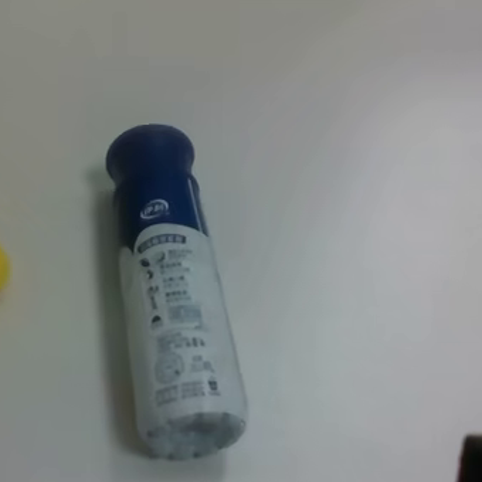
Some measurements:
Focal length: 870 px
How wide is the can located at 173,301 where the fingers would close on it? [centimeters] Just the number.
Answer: 4.5
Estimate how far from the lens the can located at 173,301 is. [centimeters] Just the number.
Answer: 38.3
